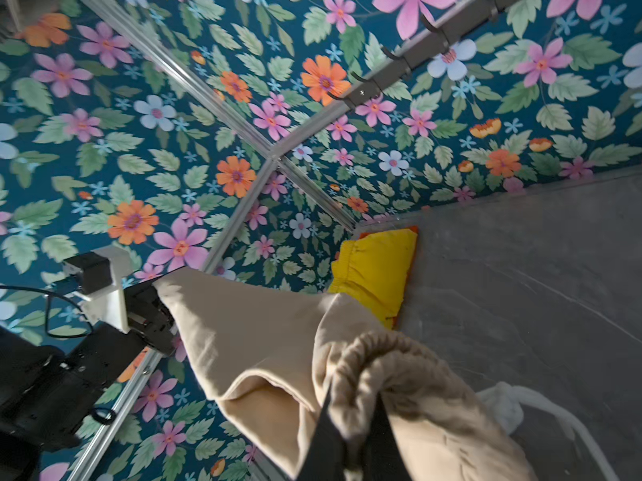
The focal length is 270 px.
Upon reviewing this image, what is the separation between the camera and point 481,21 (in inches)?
14.33

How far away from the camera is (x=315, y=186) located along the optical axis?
1.00 m

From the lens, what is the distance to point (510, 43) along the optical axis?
400mm

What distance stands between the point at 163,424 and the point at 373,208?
2.682ft

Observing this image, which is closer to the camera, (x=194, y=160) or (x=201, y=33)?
(x=201, y=33)

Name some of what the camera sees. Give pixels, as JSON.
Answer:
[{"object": "gathered elastic waistband", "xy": [390, 361]}]

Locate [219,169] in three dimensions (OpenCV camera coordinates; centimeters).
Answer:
(-29.6, -20.0, 84.0)

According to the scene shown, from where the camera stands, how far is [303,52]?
1.868 ft

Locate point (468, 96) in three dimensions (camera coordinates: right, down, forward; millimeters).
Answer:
(293, -268, 498)

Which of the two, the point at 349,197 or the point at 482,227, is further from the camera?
the point at 349,197

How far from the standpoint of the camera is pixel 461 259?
2.030ft

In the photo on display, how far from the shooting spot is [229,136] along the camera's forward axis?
0.86 m

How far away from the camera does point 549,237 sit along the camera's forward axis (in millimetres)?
492

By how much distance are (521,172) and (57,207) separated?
3.376ft

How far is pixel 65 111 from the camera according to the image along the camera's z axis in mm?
661

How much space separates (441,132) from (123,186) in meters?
0.77

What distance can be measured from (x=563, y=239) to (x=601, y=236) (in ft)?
0.18

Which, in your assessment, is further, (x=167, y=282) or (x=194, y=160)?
(x=194, y=160)
